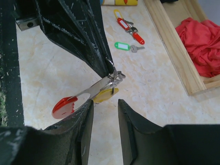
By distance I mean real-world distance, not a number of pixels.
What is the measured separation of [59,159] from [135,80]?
1.071 ft

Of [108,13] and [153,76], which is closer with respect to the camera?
[153,76]

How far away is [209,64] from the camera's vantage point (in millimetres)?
412

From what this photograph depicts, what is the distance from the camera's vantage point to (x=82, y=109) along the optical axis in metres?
0.11

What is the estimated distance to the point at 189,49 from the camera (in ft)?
1.36

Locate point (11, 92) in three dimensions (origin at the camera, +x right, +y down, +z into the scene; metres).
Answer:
(-0.200, 0.018, 0.271)

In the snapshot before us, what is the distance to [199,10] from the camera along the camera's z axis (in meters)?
0.55

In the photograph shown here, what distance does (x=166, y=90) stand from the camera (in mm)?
388

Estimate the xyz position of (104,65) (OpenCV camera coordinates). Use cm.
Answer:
(-0.6, -1.7, 12.6)

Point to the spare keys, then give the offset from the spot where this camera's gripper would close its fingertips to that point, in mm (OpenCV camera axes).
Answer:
(130, 30), offset (68, -189, 278)

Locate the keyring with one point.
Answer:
(116,75)

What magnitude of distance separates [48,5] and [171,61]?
414mm

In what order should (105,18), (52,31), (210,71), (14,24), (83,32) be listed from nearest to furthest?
(83,32)
(52,31)
(14,24)
(105,18)
(210,71)

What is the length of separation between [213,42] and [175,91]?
0.19m

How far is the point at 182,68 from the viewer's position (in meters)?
0.41

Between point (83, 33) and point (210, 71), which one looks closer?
point (83, 33)

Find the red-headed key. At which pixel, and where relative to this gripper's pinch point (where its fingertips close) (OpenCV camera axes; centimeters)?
[64,106], offset (-4.3, 0.4, -1.0)

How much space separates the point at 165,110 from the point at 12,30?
434 millimetres

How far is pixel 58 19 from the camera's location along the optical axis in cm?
12.7

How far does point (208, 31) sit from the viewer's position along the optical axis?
41.5cm
